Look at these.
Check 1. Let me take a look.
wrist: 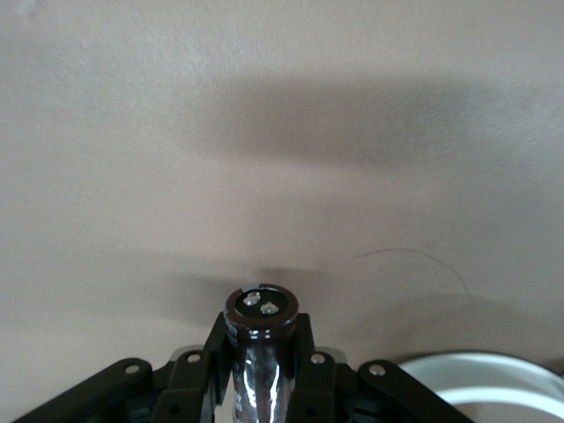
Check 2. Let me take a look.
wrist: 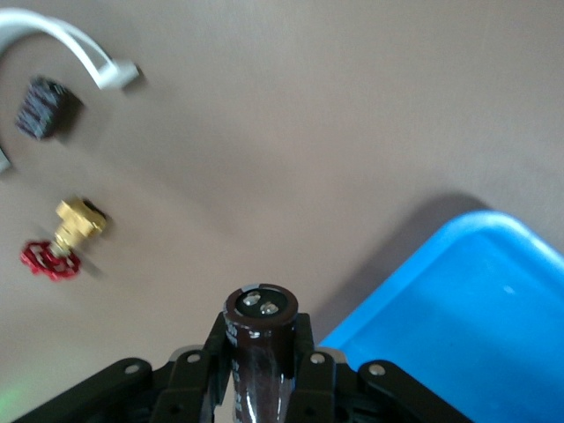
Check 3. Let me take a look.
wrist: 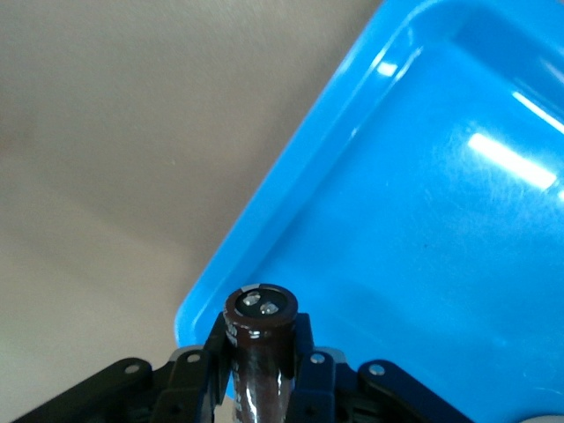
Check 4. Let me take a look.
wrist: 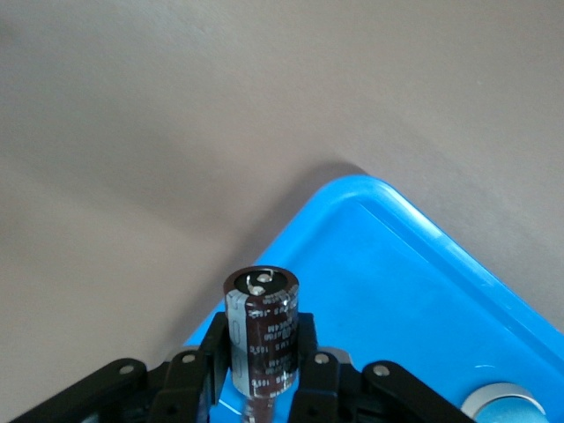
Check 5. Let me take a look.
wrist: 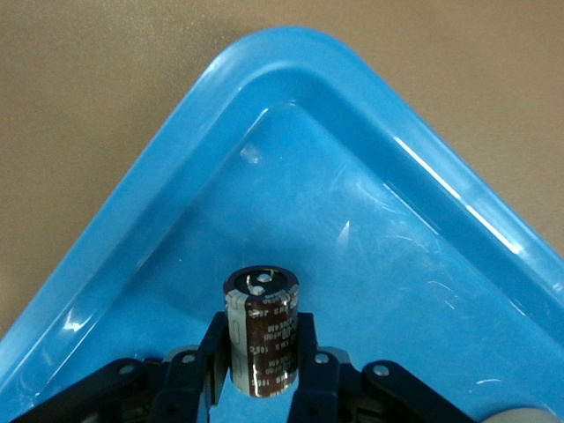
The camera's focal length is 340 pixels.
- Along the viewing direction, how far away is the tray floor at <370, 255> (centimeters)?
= 16.6
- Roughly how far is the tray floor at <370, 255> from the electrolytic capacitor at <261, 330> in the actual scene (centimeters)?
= 6.7
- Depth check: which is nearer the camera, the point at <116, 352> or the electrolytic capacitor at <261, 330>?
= electrolytic capacitor at <261, 330>
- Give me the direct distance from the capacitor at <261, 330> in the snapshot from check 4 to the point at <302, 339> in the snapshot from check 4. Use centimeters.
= 1.8
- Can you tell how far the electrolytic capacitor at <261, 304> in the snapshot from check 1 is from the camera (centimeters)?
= 14.1
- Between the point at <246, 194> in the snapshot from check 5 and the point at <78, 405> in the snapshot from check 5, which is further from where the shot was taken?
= point at <246, 194> in the snapshot from check 5
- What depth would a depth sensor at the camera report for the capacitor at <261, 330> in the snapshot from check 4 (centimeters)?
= 13.0
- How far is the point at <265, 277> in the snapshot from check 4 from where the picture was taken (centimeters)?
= 14.3
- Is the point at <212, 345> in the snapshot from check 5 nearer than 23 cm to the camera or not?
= yes
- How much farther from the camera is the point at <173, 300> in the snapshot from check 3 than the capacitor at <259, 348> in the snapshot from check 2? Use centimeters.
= 12.1
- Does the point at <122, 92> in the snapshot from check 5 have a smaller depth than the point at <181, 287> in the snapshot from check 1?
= yes
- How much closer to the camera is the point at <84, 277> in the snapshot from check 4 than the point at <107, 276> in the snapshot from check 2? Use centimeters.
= 7.0
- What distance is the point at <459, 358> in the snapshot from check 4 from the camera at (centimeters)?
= 28.6
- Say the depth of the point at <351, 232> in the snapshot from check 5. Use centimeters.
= 16.3
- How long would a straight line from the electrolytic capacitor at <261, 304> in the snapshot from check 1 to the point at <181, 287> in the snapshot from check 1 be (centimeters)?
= 5.5
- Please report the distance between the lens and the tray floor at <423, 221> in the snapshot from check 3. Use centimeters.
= 19.0
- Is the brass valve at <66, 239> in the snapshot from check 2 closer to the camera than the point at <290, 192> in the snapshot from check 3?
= no
